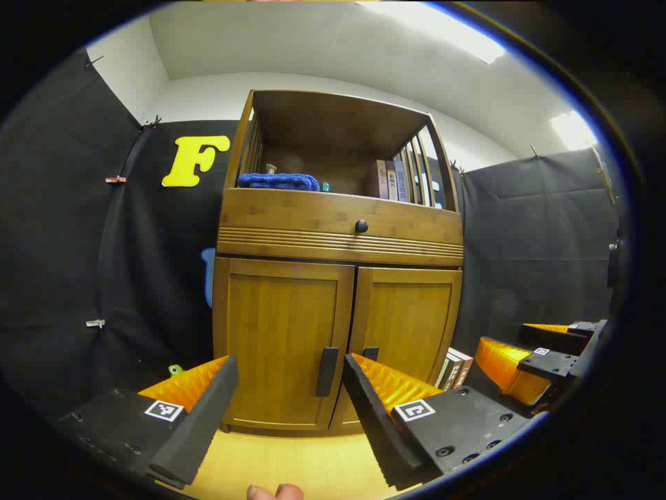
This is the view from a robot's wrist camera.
<question>What's the camera depth reading for the blue cloth at (278, 182)? [m]</question>
<answer>0.485 meters.</answer>
<question>Depth comparison between the spot at pixel (287, 287) and the spot at pixel (195, 117): which is farther?</question>
<answer>The spot at pixel (195, 117).</answer>
<question>How much distance separates the camera from the wooden shoe cabinet at (336, 229)? [m]</question>
<answer>0.446 meters.</answer>
<question>nearer the camera? the spot at pixel (440, 130) or the spot at pixel (114, 183)</question>
<answer>The spot at pixel (114, 183).</answer>
<question>Quick one: the spot at pixel (135, 289) nearer the lens than the spot at pixel (274, 411)?</question>
<answer>Nope.</answer>
<question>is the camera less than 0.3 meters away from the spot at pixel (408, 237)</question>
<answer>Nope.</answer>
<question>Not the pixel distance, the real one: how far is the spot at pixel (195, 117) from the blue cloth at (278, 182)? [m]</question>
<answer>0.990 meters.</answer>
